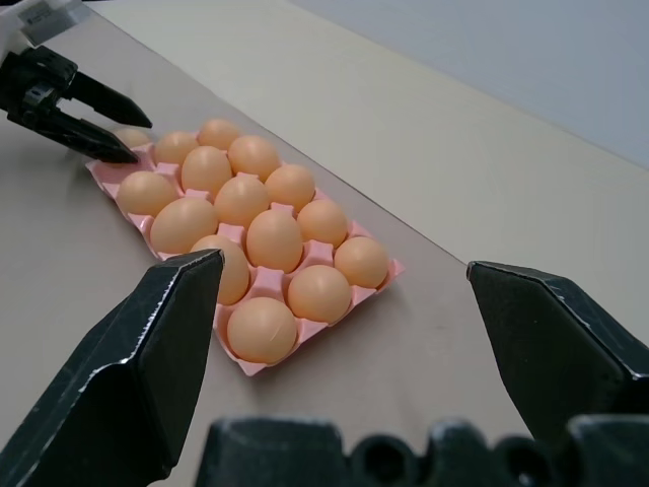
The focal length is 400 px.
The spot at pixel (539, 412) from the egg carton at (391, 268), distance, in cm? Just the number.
21.8
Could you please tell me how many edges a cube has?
A cube has twelve edges.
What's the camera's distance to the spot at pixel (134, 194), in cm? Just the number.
28.4
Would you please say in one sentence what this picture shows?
The picture shows a pink tray of brown eggs on a grey surface, with black robot grippers around it.
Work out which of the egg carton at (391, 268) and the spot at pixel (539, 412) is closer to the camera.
spot at pixel (539, 412)
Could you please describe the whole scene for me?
A pink tray filled with light brown eggs sits on a plain grey surface, with a pale cream area beyond it. Two dark gripper fingers frame the view from the bottom corners. Another black gripper reaches in from the upper left, with its tips close to the far end of the tray.
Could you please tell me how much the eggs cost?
Sorry, the photo can't show their price.
